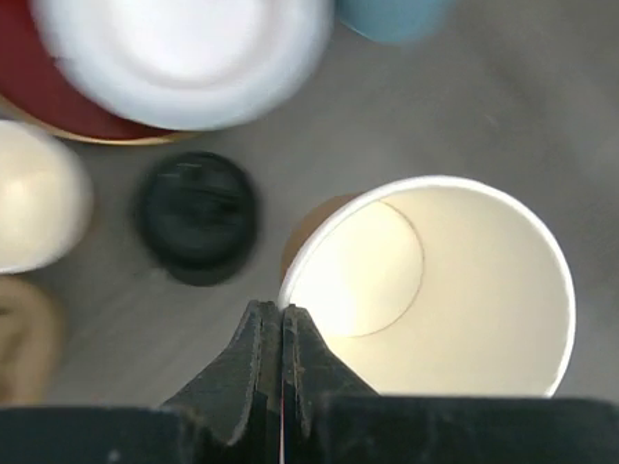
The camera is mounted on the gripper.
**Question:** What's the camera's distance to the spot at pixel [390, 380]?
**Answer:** 19.6 cm.

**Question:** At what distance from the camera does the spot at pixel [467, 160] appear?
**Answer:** 47.4 cm.

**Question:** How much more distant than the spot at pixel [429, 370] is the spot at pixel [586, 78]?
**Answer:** 30.3 cm.

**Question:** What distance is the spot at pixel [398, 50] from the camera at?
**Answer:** 47.2 cm.

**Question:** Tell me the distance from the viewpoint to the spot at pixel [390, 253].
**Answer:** 22.0 cm.

